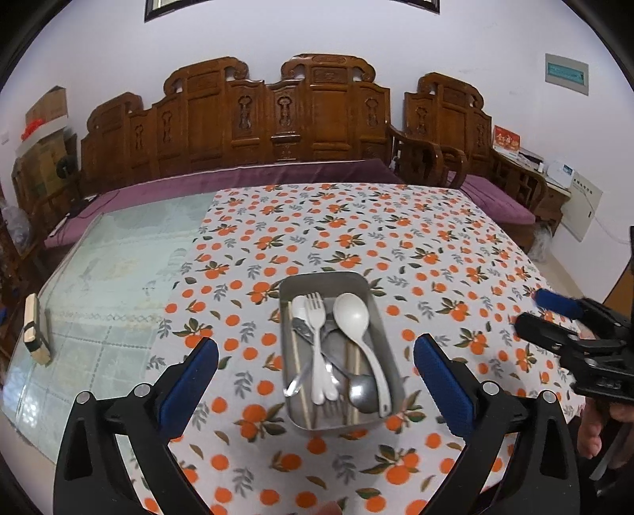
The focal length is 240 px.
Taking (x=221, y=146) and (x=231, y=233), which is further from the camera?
(x=221, y=146)

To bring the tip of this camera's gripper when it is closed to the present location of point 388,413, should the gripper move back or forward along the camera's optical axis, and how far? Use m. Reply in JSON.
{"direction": "forward", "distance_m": 0.097}

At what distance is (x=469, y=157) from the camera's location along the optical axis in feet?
4.192

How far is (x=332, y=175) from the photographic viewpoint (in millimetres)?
1084

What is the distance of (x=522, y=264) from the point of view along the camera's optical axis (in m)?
0.462

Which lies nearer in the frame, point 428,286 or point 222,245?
point 428,286

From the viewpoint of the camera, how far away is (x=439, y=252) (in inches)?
18.82

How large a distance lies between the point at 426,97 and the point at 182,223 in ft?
4.864

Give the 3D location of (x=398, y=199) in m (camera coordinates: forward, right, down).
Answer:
(0.663, 0.238, -0.204)

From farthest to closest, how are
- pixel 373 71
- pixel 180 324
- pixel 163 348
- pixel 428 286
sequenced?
pixel 373 71 > pixel 428 286 > pixel 180 324 > pixel 163 348

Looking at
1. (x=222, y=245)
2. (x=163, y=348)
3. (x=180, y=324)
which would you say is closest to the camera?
(x=163, y=348)

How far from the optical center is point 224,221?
0.555 m

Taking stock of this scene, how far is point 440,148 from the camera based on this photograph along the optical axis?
0.772 meters

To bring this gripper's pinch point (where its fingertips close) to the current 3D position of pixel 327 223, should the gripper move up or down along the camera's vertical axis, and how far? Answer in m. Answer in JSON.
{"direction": "up", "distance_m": 0.139}

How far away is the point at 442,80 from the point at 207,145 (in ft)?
4.879

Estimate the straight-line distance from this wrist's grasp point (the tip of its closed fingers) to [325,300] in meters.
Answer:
0.245

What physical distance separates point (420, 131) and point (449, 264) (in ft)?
3.899

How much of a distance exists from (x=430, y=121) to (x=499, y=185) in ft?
2.064

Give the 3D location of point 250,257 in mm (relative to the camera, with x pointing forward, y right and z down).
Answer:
(454, -126, -23)

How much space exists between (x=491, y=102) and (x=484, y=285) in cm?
164.5

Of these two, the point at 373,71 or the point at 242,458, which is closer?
the point at 242,458

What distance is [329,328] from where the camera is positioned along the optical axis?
13.24 inches

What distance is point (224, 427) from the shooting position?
22.6 centimetres

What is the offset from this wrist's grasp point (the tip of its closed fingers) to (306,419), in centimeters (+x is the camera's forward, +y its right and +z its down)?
(10.9, -1.1, 13.6)

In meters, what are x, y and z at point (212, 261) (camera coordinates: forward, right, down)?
(0.446, -0.204, -0.015)

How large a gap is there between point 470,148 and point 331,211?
4.508 feet

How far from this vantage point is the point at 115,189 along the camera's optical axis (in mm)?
1160
